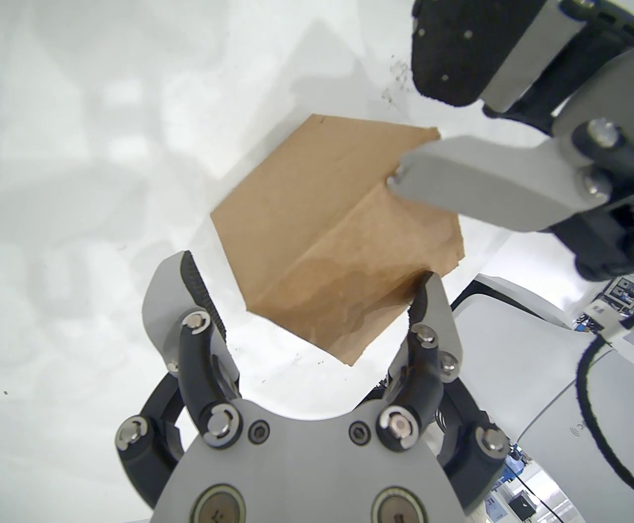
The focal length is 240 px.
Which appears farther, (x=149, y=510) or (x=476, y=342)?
(x=476, y=342)

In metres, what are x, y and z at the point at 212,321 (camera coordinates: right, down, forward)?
(-0.034, 0.019, 0.084)

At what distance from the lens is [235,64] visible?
10.5 centimetres

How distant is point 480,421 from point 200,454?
0.079m

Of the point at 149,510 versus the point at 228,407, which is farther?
the point at 149,510

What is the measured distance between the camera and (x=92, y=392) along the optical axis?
6.40 inches

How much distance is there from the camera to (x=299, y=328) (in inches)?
3.67

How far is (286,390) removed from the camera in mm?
270

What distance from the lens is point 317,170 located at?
96 millimetres

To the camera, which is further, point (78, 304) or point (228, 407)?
point (78, 304)

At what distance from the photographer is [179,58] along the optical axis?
0.096 m

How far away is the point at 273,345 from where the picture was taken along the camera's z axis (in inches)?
8.59

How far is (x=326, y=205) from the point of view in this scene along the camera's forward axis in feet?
0.272

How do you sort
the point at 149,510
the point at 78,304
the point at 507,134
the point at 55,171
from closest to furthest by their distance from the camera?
the point at 55,171, the point at 78,304, the point at 507,134, the point at 149,510

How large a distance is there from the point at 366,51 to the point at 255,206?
108 millimetres

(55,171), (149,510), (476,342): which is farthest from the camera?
(476,342)

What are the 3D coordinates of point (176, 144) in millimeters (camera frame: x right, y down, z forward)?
(-64, -60, 112)

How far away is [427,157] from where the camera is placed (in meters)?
0.059

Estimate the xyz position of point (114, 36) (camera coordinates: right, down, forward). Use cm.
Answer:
(-7.7, -9.2, 8.3)

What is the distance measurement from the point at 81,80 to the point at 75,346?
14.8 cm

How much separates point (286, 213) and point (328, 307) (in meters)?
0.041

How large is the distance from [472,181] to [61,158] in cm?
15.7

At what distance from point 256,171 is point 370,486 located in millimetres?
134
